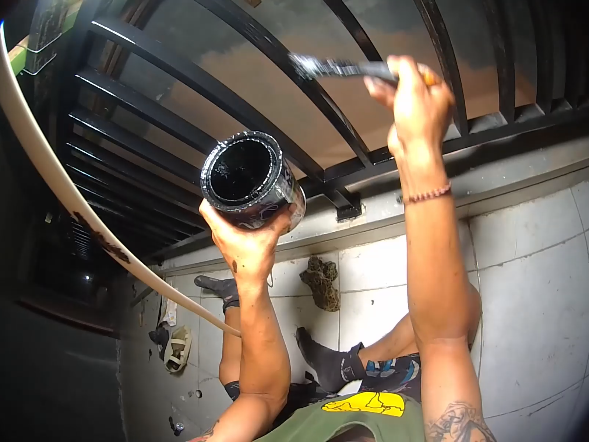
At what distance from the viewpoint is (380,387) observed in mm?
366

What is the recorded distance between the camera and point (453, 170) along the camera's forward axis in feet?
1.301

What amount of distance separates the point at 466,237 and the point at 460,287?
38.1 cm

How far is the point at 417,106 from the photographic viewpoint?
154 mm

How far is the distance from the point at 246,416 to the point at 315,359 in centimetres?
37.0

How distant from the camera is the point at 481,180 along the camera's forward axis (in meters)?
0.359

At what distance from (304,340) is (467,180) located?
23.72 inches

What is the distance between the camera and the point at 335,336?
0.598 metres

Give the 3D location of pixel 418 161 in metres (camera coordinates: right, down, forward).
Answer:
(0.107, -0.052, 0.170)

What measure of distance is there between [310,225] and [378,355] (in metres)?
0.385

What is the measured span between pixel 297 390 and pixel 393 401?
1.025 feet

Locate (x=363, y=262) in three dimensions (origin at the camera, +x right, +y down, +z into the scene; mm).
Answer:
(199, 118, 630)

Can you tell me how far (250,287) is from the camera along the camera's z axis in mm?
258

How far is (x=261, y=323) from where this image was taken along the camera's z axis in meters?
0.269

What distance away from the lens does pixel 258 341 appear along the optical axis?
270 millimetres

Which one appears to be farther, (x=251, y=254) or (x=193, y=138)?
(x=193, y=138)

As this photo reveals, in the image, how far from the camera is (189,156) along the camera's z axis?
38.9 cm

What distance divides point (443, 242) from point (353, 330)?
49.1cm

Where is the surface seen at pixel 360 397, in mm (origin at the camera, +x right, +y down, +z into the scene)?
(134, 343, 331)
